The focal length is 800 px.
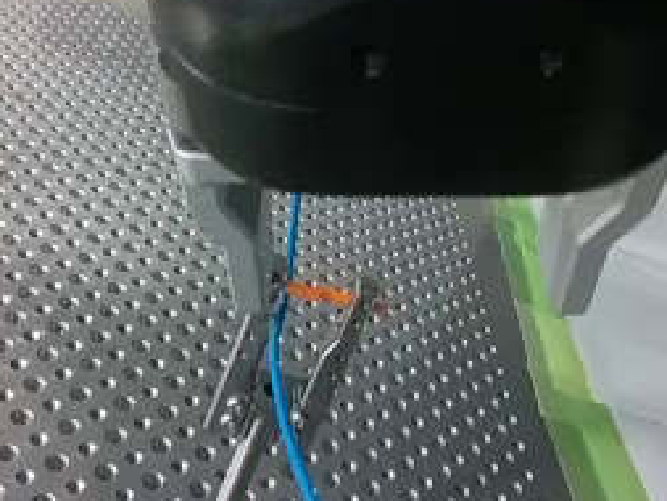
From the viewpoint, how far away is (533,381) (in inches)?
19.39

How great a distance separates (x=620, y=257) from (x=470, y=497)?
1.251ft

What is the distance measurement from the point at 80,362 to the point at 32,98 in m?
0.261

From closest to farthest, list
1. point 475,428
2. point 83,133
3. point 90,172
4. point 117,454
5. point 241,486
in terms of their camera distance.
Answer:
1. point 241,486
2. point 117,454
3. point 475,428
4. point 90,172
5. point 83,133

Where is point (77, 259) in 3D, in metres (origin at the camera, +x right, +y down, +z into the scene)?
(-0.141, 0.005, 0.445)

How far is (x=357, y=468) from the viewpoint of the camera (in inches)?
15.21

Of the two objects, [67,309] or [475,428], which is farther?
[475,428]

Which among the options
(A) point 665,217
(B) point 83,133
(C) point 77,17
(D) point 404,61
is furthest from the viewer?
(A) point 665,217

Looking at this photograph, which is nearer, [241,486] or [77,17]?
[241,486]

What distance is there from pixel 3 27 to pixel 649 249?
0.596 meters

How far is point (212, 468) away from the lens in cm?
35.8

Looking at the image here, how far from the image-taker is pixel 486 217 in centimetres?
65.5

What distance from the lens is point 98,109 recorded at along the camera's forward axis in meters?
0.590

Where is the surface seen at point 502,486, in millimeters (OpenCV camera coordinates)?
(87, 121, 409)

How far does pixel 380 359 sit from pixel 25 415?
0.194 m

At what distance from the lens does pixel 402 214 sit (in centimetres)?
61.2

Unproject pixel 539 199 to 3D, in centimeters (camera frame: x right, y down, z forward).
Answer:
(18.6, -4.6, 72.1)

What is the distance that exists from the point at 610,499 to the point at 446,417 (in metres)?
0.097

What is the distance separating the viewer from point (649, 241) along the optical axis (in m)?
0.767

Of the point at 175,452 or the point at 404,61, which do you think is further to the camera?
the point at 175,452

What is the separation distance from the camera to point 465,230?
2.052 feet

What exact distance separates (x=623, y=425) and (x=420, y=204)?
0.234 meters

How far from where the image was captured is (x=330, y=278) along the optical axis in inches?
20.10
